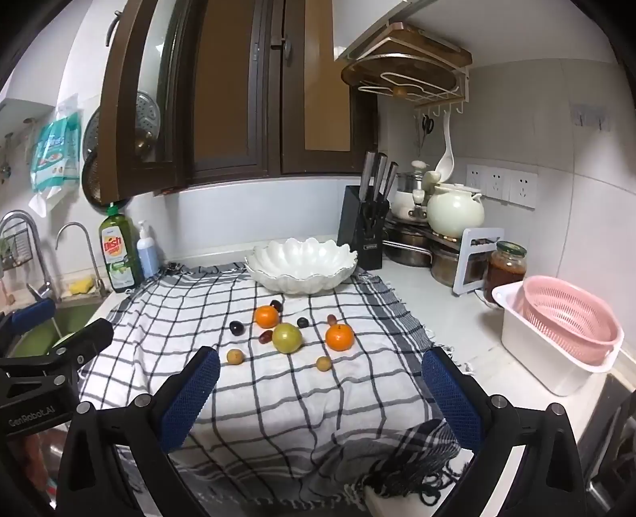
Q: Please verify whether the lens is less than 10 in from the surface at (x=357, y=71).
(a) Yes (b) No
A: b
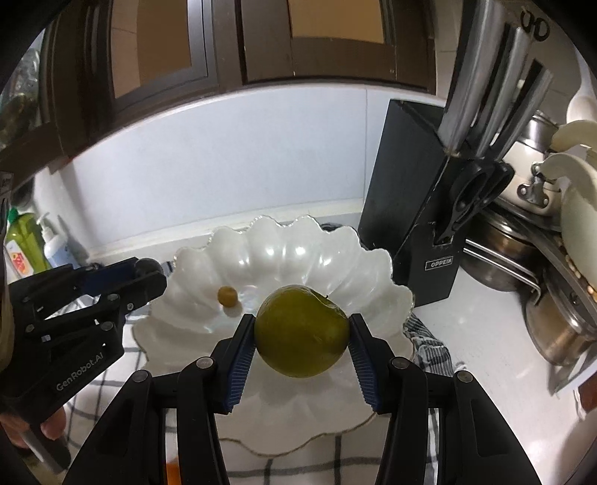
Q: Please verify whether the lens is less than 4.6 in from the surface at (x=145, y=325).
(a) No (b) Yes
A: a
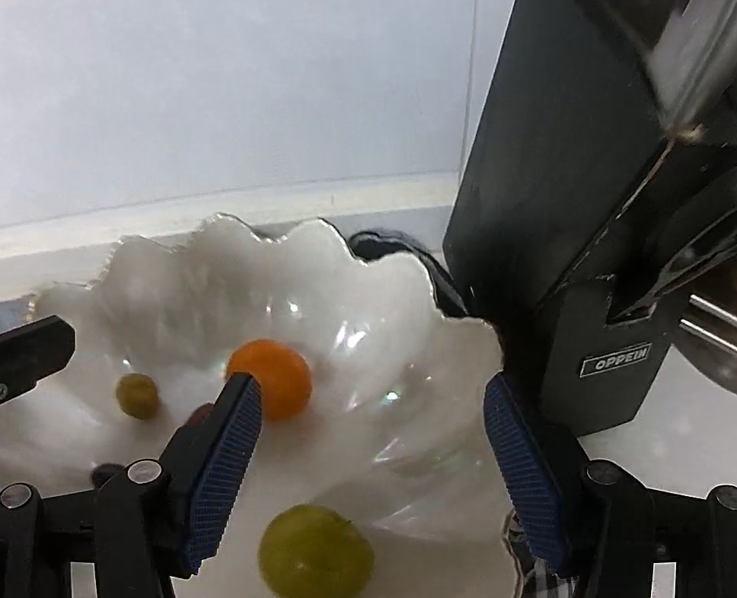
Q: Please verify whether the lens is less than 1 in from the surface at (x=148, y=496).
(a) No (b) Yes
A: a
